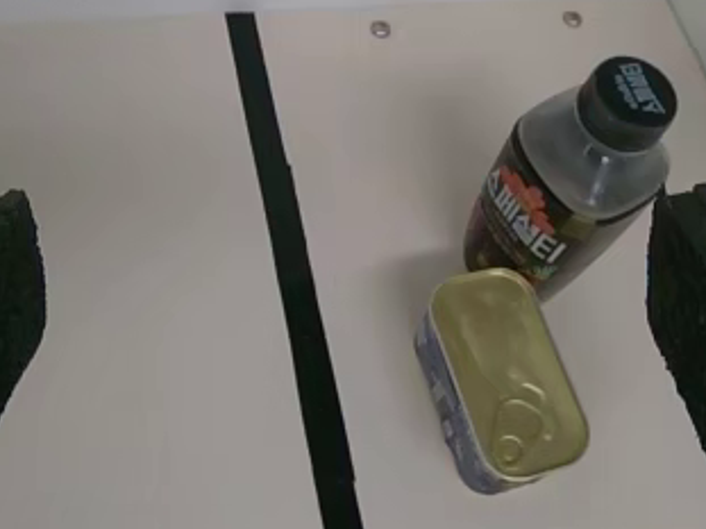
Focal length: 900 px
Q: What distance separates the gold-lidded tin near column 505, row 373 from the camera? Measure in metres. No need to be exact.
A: roughly 0.42 m
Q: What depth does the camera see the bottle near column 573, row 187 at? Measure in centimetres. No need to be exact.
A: roughly 39 cm
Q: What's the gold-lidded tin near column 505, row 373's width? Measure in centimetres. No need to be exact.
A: roughly 6 cm
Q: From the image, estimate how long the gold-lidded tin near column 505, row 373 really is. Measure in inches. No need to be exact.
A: roughly 4 in
